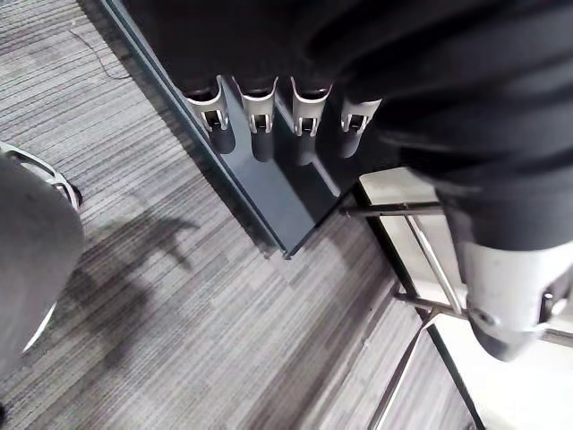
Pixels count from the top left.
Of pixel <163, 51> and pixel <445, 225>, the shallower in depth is pixel <163, 51>.
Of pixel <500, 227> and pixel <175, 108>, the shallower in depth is pixel <500, 227>.
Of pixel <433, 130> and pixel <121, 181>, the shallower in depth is pixel <433, 130>.
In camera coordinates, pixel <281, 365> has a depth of 762 millimeters.
